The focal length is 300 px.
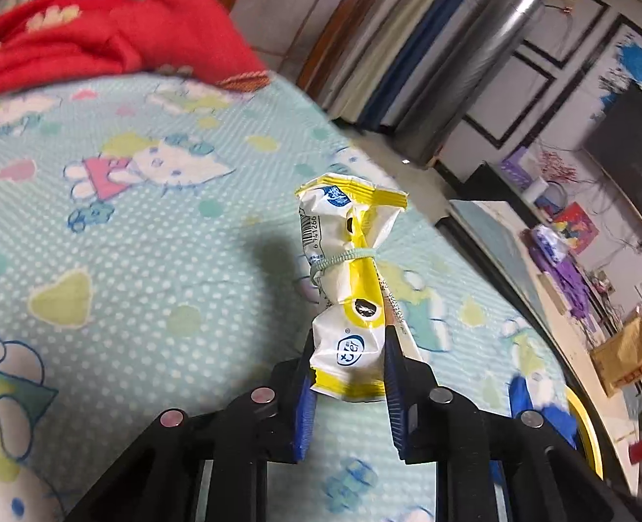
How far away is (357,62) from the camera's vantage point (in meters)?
1.660

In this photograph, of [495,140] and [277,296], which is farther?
[495,140]

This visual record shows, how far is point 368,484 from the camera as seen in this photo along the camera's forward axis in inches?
4.36

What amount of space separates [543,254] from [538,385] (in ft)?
3.080

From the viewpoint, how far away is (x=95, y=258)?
12.4 cm

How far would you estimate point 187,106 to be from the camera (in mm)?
258

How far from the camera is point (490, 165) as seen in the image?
1.713 m

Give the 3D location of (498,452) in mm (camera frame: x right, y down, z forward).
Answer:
(45, 50, 57)

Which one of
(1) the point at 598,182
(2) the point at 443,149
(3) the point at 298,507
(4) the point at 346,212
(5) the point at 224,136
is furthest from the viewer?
(2) the point at 443,149

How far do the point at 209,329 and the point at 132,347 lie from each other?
0.127ft

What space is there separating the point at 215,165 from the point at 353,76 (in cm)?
187.4

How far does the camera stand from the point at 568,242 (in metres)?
1.607

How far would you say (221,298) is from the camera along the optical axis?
14.7cm

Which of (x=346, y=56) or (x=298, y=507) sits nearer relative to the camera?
(x=298, y=507)

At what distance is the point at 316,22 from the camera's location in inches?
58.51

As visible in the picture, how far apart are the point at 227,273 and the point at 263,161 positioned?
0.126m

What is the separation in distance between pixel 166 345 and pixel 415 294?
17.6cm

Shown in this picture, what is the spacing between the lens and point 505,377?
0.204 m

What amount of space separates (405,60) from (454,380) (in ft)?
6.792

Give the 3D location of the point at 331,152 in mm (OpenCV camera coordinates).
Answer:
(10, -118, 314)

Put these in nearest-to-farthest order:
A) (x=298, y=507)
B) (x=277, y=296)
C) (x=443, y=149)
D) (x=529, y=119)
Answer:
(x=298, y=507) → (x=277, y=296) → (x=529, y=119) → (x=443, y=149)

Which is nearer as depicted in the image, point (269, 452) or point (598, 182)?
point (269, 452)

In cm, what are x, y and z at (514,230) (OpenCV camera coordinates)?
(76.1, -12.8, 101.2)
